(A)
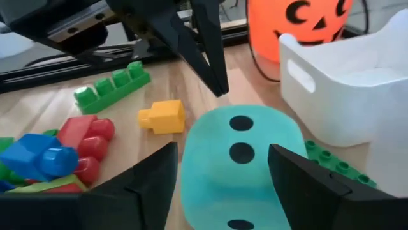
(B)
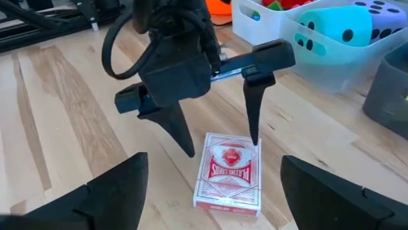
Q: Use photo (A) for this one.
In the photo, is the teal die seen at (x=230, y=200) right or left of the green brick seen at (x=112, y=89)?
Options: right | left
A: right
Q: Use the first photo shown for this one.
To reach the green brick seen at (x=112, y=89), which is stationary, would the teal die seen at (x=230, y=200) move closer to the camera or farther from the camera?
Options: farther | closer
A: farther
